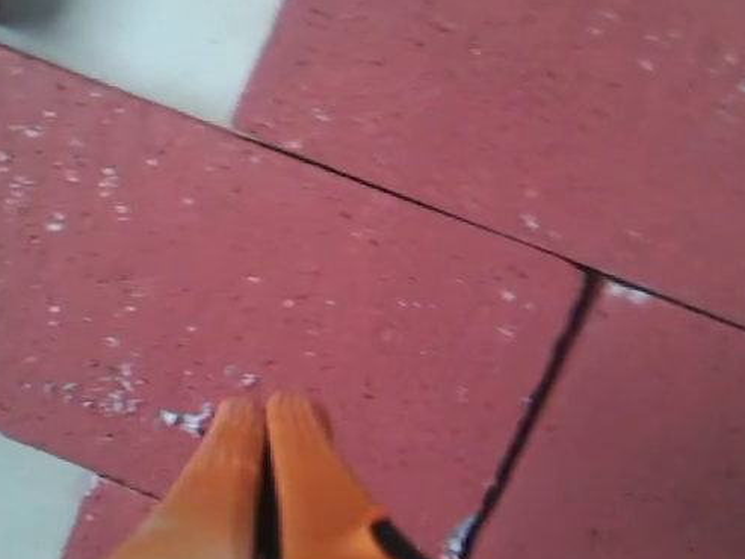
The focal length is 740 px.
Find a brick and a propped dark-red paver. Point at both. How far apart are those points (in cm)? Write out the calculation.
Brick: pixel (618, 543), depth ≈ 23.4 cm
Propped dark-red paver: pixel (61, 262), depth ≈ 24.5 cm
Gap in the image plane ≈ 19.7 cm
Depth gap = 24.5 − 23.4 = 1.1 cm
Total distance = √(gap in the image plane² + depth gap²) = √(19.7² + 1.1²) = 19.7 cm
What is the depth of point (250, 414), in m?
0.106
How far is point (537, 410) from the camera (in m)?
0.234
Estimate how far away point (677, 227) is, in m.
0.222
